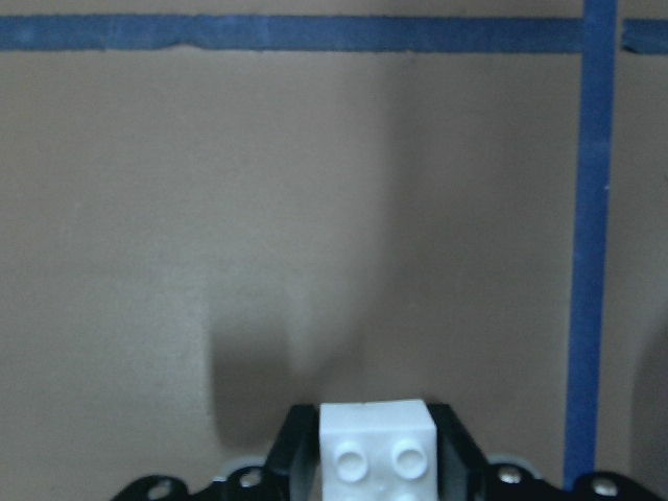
distance from camera to pixel (x=559, y=361)?
A: 153 mm
B: 79 mm
C: 41 mm
=> A
How far does the camera sit from pixel (x=58, y=438)?
A: 29 mm
B: 153 mm
C: 88 mm
D: 50 mm
=> B
distance camera pixel (x=328, y=263)
A: 72 mm
B: 150 mm
=> B
Work out how far pixel (x=370, y=456) is from the camera's viewpoint.
A: 138 mm
B: 215 mm
=> A
Say the depth of pixel (x=366, y=477).
A: 138 mm
B: 218 mm
=> A
Quick sanity check: pixel (x=18, y=247) more than 310 mm out from the camera?
A: Yes
B: No
=> B
For the log: distance between pixel (x=366, y=477) and pixel (x=328, y=263)?
A: 34 mm
B: 63 mm
=> B
